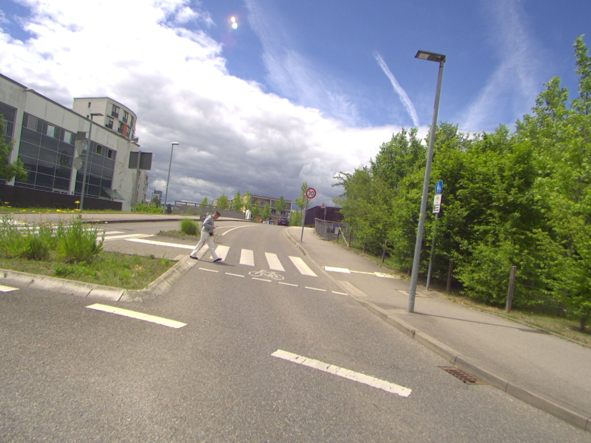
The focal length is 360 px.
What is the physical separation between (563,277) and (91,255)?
10.00m

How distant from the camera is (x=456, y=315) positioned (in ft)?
24.9

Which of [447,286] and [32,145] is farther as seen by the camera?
[32,145]

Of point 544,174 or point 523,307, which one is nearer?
point 523,307

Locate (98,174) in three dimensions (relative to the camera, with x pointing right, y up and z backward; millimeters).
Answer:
(-23871, 5413, -43567)

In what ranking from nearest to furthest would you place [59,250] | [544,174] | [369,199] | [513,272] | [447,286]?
[59,250]
[513,272]
[544,174]
[447,286]
[369,199]

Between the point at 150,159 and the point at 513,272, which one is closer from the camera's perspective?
the point at 513,272

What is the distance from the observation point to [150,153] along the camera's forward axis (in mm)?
26594

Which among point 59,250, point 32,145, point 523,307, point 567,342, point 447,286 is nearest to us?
point 567,342

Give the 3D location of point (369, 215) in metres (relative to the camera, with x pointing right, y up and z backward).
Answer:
(3.64, 0.26, -18.06)

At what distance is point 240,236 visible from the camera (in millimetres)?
21315

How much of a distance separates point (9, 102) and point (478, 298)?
3679cm

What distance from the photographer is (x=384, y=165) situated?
26186mm

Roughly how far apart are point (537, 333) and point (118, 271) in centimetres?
805

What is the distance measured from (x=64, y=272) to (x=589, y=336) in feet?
32.1

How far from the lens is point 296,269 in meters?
12.1

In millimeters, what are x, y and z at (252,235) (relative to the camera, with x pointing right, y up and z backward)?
(-2712, -855, -22698)

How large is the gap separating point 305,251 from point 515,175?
880 cm

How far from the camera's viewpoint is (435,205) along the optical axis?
38.0ft

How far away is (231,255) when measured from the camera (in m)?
13.1

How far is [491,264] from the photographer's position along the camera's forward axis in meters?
9.39

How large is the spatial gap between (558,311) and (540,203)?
10.6 ft

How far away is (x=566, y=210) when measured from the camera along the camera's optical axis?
863cm
